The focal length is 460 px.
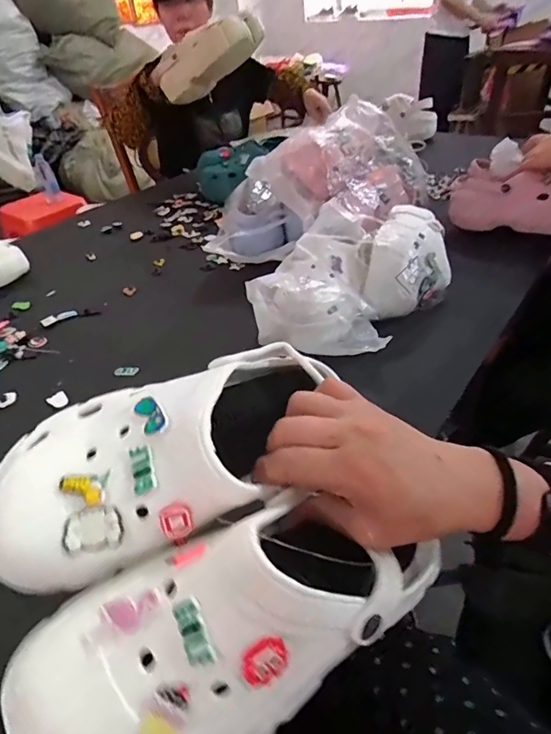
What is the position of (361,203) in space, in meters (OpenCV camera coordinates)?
(0.142, -0.269, 0.755)

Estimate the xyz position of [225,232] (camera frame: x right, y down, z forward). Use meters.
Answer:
(-0.093, -0.249, 0.853)

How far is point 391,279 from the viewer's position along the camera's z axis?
24.55 inches

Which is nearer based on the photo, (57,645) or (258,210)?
(57,645)

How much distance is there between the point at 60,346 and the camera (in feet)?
2.328

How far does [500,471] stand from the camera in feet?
0.926

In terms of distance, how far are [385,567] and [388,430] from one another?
0.081 metres

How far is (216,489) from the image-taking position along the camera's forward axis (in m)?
0.252

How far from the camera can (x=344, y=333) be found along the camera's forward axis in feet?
1.956

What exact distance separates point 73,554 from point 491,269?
786 mm

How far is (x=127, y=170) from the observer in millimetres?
1728

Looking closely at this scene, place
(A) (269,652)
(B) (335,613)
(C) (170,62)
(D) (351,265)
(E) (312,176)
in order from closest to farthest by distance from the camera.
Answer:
(A) (269,652)
(B) (335,613)
(D) (351,265)
(E) (312,176)
(C) (170,62)

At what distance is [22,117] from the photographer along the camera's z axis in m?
2.022

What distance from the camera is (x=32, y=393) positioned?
1.996 ft

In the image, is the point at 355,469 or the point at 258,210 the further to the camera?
the point at 258,210

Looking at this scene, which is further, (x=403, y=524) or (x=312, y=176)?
(x=312, y=176)

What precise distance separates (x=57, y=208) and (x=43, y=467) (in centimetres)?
207.5

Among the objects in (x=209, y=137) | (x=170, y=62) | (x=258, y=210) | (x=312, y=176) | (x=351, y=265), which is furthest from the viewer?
(x=209, y=137)

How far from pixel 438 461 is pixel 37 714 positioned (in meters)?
0.240

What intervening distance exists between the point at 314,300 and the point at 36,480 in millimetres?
389

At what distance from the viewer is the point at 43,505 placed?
9.92 inches

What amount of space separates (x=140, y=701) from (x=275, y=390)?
0.189 meters

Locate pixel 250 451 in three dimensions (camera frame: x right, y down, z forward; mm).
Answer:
(-17, 60, 324)
